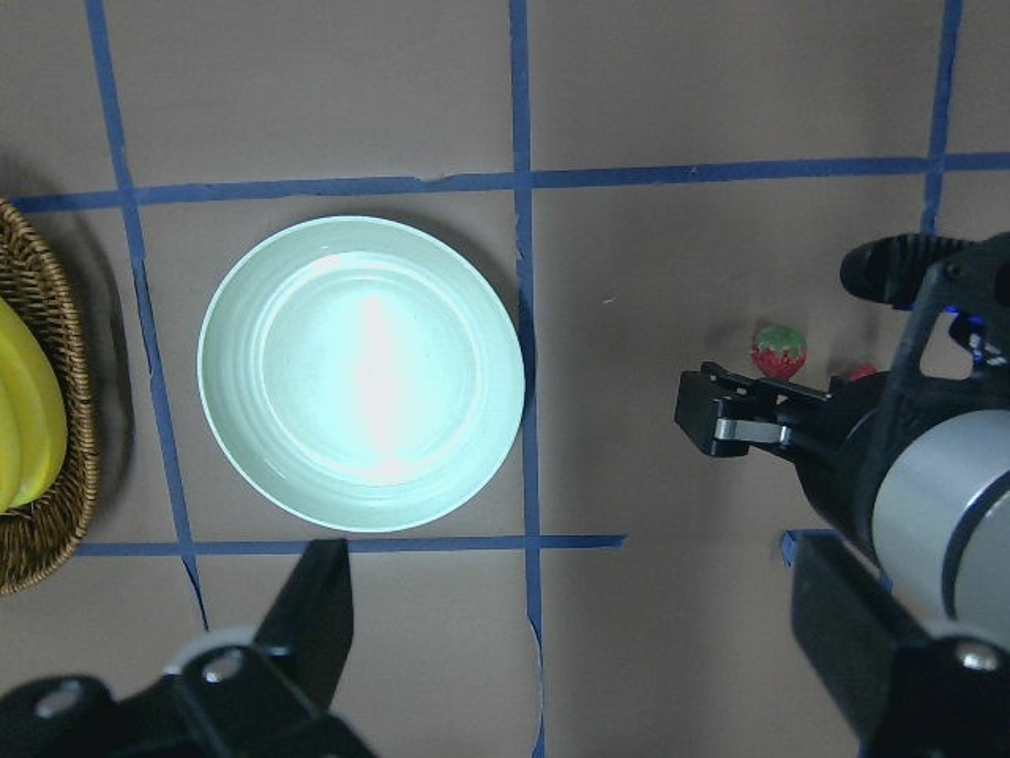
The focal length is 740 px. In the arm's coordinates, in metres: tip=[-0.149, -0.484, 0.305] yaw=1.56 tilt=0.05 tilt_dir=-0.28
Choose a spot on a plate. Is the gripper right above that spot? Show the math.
Plate: pixel (359, 362)
Spot straight below the gripper: (553, 315)
Gap right in the image ≈ -0.123 m
Gap up in the image ≈ -0.027 m
Image right, in the arm's axes = (cos(yaw), sin(yaw)) = (cos(1.56), sin(1.56)) = (0.011, 1.000)
Image up, in the arm's axes = (-sin(yaw), cos(yaw)) = (-1.000, 0.011)
Move = gap right * image right + gap up * image up = -0.123 * (0.011, 1.000) + (-0.027) * (-1.000, 0.011) = (0.026, -0.123) m
Goal = tip + move = (-0.149, -0.484) + (0.026, -0.123) = (-0.123, -0.607) m
Length of the move = sqrt(0.026^2 + (-0.123)^2) = 0.126 m
Lined up (within 0.02 m)? 0.126 >= 0.02, so no
